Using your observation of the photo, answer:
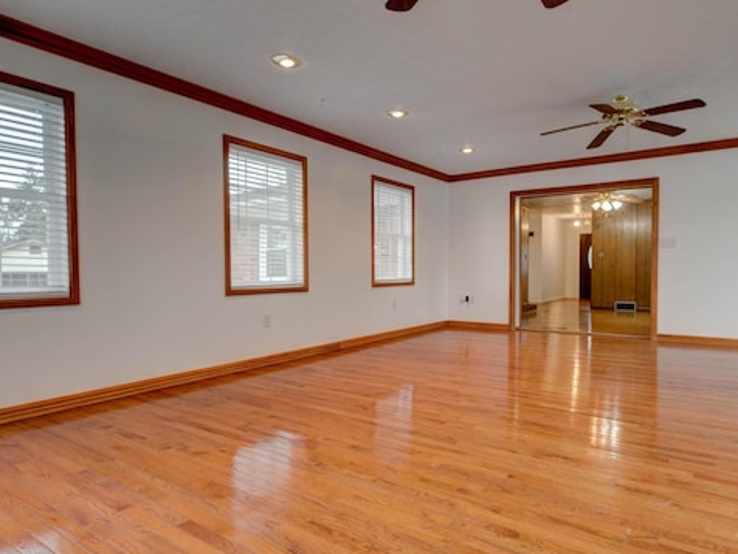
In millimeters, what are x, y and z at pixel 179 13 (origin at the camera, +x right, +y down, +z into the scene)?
(-1141, -1599, 2907)

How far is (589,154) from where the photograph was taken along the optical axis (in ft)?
19.7

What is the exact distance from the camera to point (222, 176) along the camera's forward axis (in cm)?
432

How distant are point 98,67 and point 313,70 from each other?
1.52 meters

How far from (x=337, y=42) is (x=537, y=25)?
1.32 m

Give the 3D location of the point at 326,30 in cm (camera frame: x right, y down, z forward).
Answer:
(-27, -160, 304)

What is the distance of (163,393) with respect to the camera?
371cm

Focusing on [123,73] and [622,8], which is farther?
[123,73]

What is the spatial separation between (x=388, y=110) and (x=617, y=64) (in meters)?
2.05

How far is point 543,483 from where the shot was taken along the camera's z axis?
200 cm

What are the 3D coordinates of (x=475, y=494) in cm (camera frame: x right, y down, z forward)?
(45, 91, 193)

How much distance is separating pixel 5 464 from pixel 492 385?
307 centimetres

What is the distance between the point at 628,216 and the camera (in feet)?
31.2

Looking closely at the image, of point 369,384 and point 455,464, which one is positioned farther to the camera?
point 369,384

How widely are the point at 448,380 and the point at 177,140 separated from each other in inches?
119

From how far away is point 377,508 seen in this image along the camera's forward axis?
6.06ft

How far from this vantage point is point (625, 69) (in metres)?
3.44

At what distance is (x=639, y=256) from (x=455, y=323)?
477 cm

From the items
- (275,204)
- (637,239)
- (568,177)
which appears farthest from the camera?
(637,239)

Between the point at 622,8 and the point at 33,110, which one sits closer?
the point at 622,8

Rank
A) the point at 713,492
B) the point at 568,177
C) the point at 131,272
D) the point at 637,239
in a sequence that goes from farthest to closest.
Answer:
1. the point at 637,239
2. the point at 568,177
3. the point at 131,272
4. the point at 713,492

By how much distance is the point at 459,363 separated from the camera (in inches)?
182

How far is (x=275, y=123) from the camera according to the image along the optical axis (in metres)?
4.75
